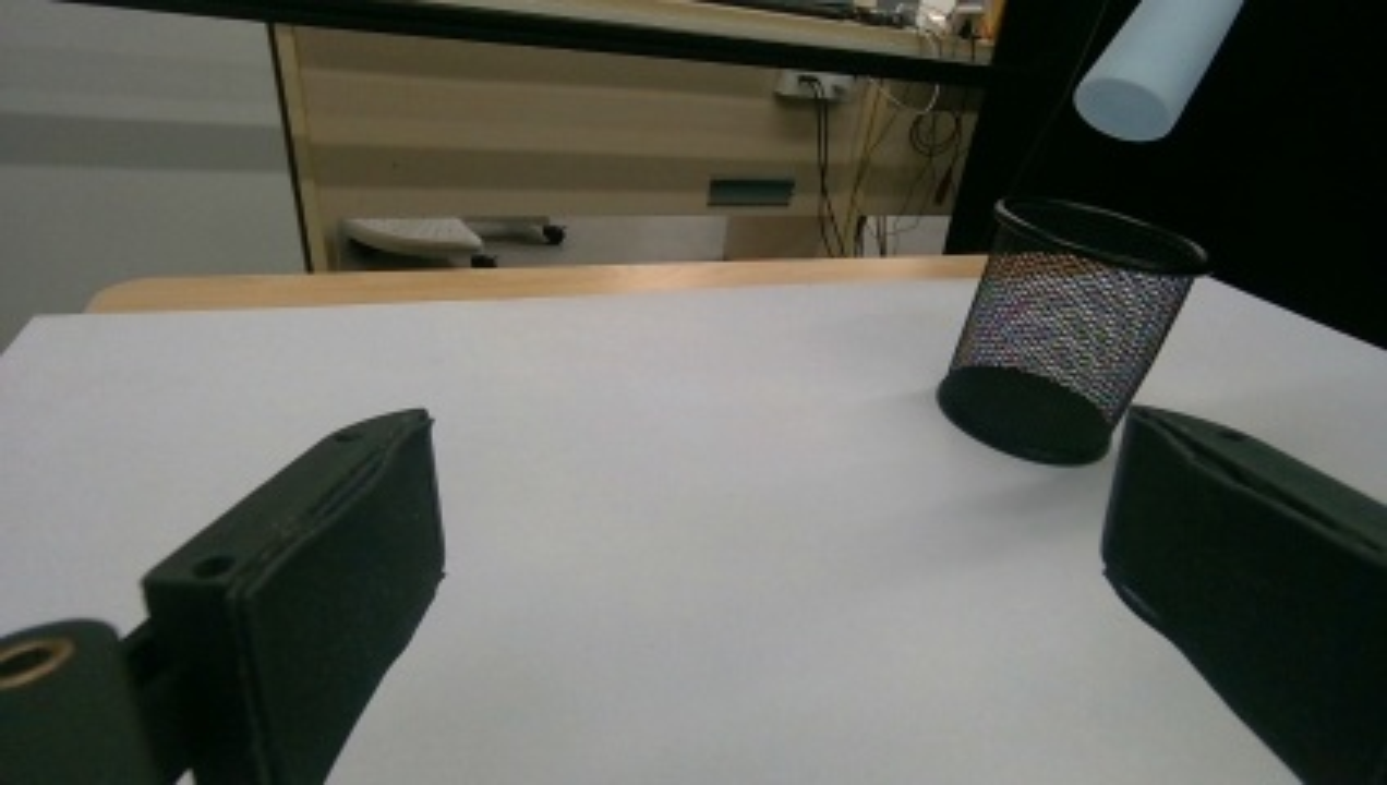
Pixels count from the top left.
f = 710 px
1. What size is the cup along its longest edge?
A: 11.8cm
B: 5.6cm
A
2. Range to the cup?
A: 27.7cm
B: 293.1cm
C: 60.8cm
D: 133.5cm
A
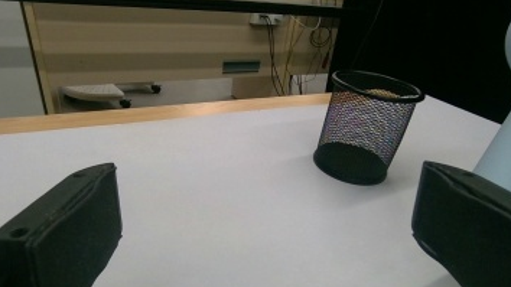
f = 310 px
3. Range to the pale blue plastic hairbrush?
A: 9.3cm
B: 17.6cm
B
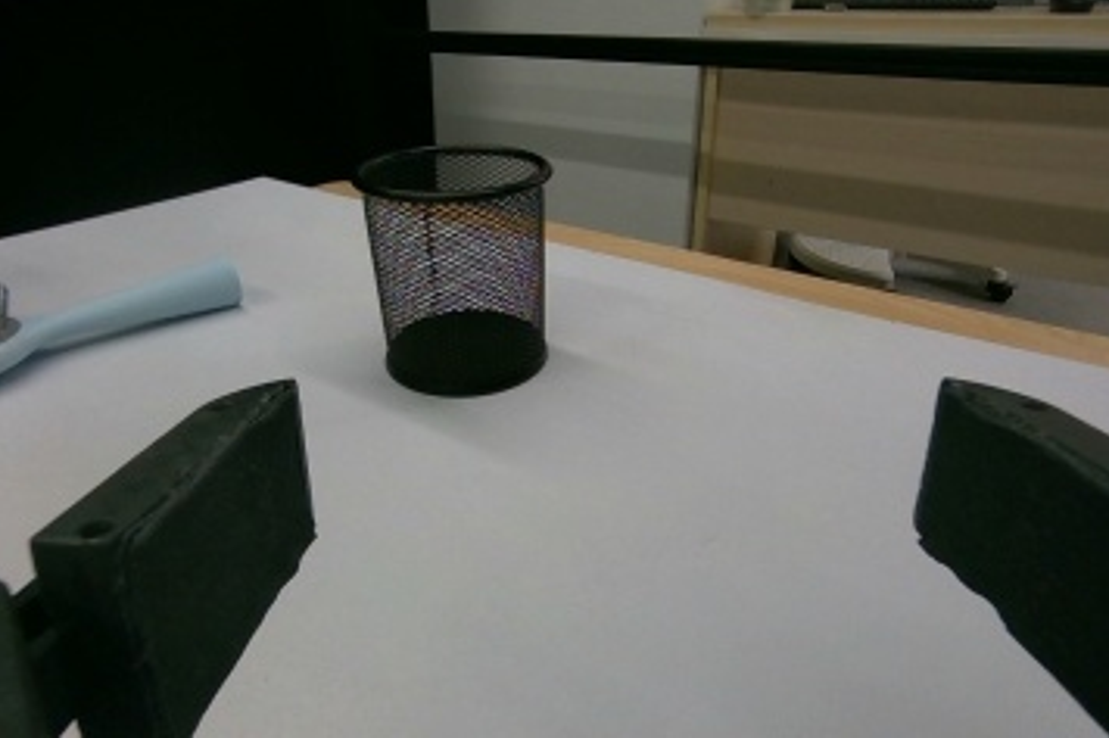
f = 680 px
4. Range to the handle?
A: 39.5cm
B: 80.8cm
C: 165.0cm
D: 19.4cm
A
